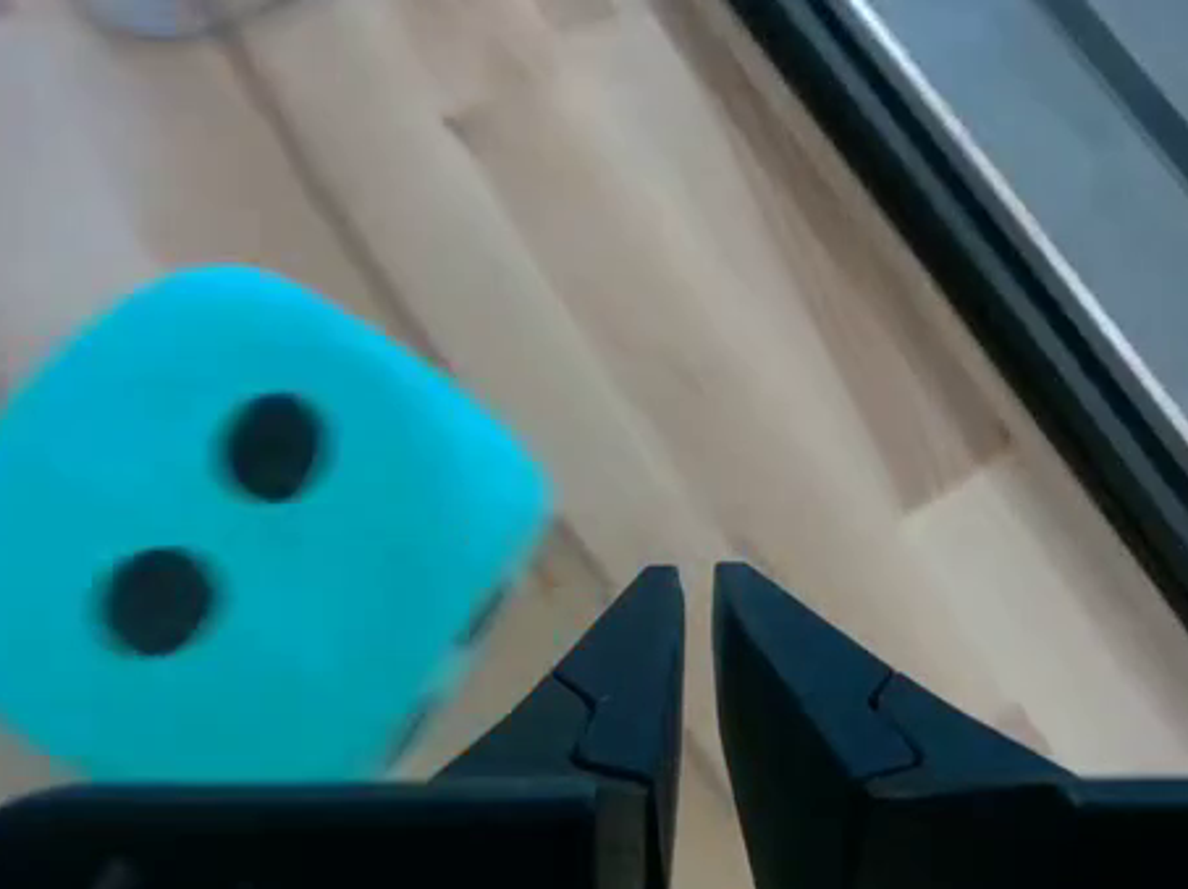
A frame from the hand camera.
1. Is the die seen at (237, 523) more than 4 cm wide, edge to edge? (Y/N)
Y.
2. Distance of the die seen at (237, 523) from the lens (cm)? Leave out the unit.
13.2
